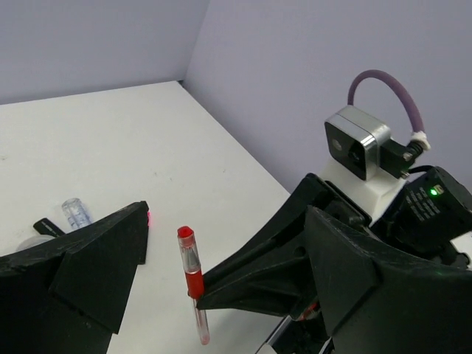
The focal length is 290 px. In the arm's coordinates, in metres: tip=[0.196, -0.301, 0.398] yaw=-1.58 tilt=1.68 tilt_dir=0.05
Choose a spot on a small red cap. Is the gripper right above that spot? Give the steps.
Small red cap: pixel (184, 231)
Going straight down, the gripper lands at: (199, 249)
Gap right in the image ≈ -0.012 m
Gap up in the image ≈ 0.003 m
Image right, in the arm's axes = (cos(yaw), sin(yaw)) = (cos(-1.58), sin(-1.58)) = (-0.009, -1.000)
Image up, in the arm's axes = (-sin(yaw), cos(yaw)) = (1.000, -0.009)
Move = gap right · image right + gap up · image up = -0.012 · (-0.009, -1.000) + 0.003 · (1.000, -0.009) = (0.003, 0.012) m
Goal = tip + move = (0.196, -0.301) + (0.003, 0.012) = (0.199, -0.289) m
Length of the move = √(0.003² + 0.012²) = 0.012 m
Lined up (within 0.02 m)? 0.012 < 0.02, so yes
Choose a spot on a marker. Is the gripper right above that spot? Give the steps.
Marker: pixel (189, 252)
Going straight down, the gripper lands at: (199, 249)
Gap right in the image ≈ -0.006 m
Gap up in the image ≈ -0.004 m
Image right, in the arm's axes = (cos(yaw), sin(yaw)) = (cos(-1.58), sin(-1.58)) = (-0.009, -1.000)
Image up, in the arm's axes = (-sin(yaw), cos(yaw)) = (1.000, -0.009)
Move = gap right · image right + gap up · image up = -0.006 · (-0.009, -1.000) + (-0.004) · (1.000, -0.009) = (-0.004, 0.006) m
Goal = tip + move = (0.196, -0.301) + (-0.004, 0.006) = (0.192, -0.295) m
Length of the move = √((-0.004)² + 0.006²) = 0.007 m
Lined up (within 0.02 m)? 0.007 < 0.02, so yes
